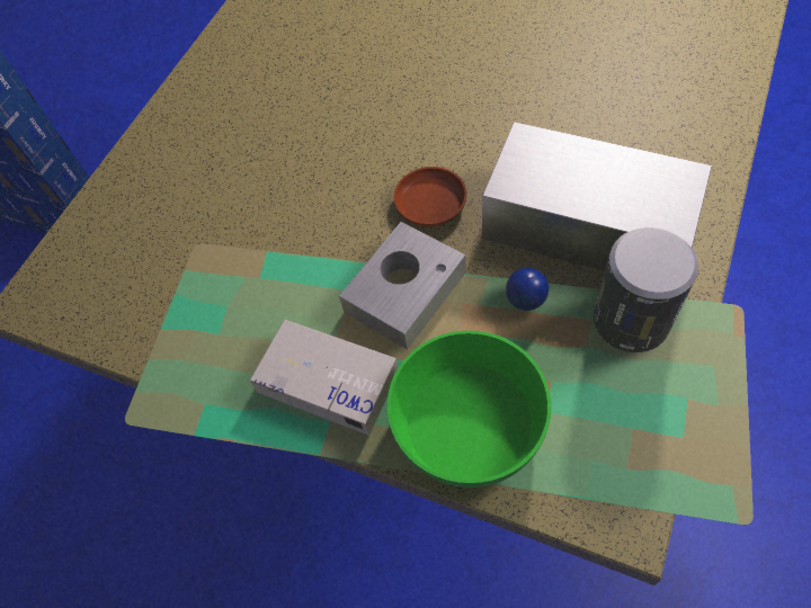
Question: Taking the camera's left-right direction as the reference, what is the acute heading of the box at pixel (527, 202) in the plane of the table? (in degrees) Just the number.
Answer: 22

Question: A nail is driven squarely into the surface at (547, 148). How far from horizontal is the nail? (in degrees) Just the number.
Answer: 90

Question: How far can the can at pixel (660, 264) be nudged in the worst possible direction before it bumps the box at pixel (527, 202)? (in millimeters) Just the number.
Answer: 12

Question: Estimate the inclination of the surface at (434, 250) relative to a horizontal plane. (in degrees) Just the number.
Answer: 0

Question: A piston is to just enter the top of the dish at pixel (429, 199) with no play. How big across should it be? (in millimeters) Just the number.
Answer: 76

